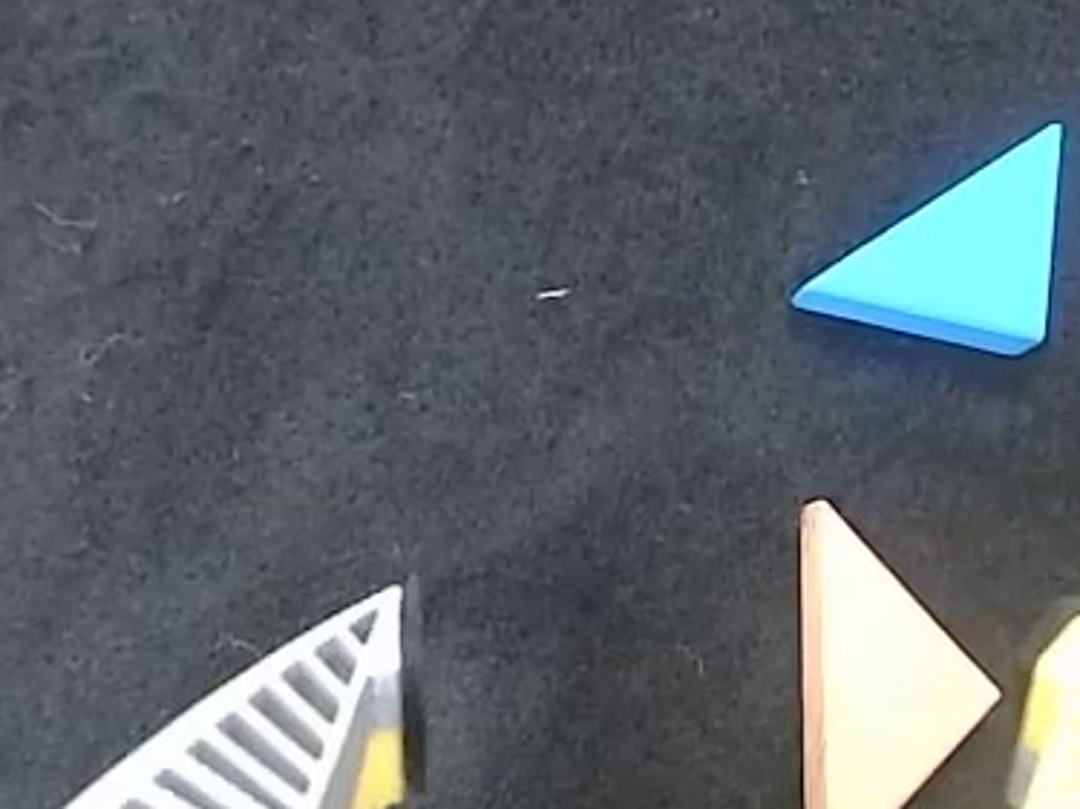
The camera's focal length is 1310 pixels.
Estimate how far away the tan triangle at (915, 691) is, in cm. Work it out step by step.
Real span ≈ 2.5 cm
Edges: (802, 694), (998, 689)
Span in the image = √((998 - 802)² + (694 - 689)²) = 196 px
Distance = focal length × real span / span in the image = 1310 × 2.5 / 196 = 16.7 cm
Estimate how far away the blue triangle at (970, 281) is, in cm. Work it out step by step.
Real span ≈ 2.5 cm
Edges: (920, 204), (1017, 354)
Span in the image = √((1017 - 920)² + (354 - 204)²) = 179 px
Distance = focal length × real span / span in the image = 1310 × 2.5 / 179 = 18.3 cm
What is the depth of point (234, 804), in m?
0.104
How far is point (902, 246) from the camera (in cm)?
17.9
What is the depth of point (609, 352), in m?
0.178
